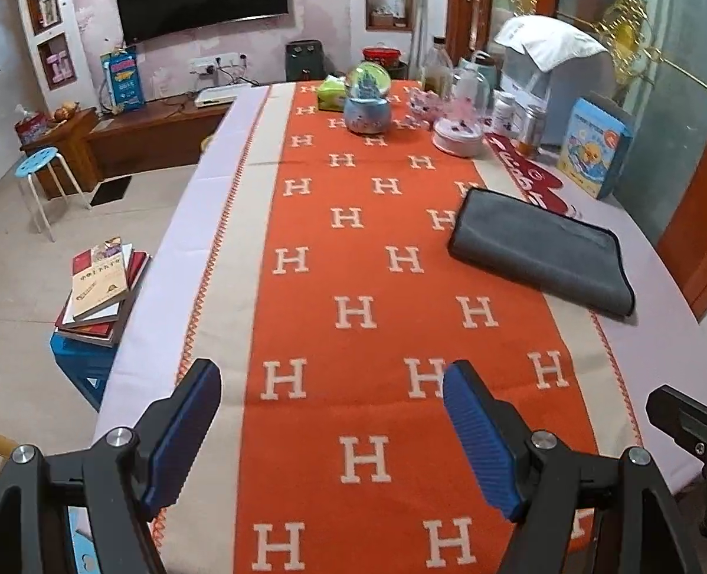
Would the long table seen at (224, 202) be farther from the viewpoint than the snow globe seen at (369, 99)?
no
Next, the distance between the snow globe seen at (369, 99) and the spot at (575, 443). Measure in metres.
Roughly 0.702 m in a straight line.
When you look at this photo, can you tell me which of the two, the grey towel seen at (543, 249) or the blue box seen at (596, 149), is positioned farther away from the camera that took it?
It would be the blue box.
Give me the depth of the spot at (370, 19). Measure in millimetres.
It's about 1759 mm away.
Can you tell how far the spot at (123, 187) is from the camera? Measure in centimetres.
It's 194.7 cm away.
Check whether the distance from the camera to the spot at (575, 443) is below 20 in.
yes
